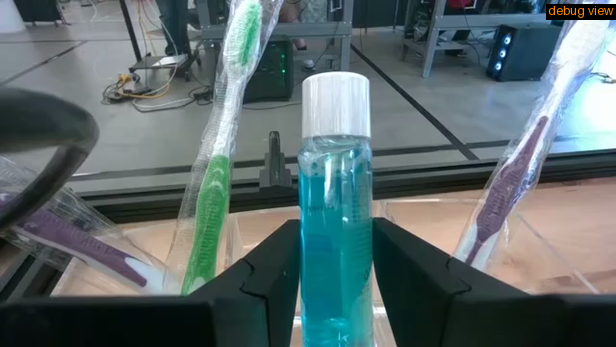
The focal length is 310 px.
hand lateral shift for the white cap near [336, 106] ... Left by 0.2 centimeters
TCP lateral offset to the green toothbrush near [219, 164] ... Left by 4.6 centimeters
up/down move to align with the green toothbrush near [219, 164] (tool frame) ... Up by 1.7 centimeters
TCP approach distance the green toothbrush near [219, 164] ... 2.3 centimeters
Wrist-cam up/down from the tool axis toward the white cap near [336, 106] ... Up
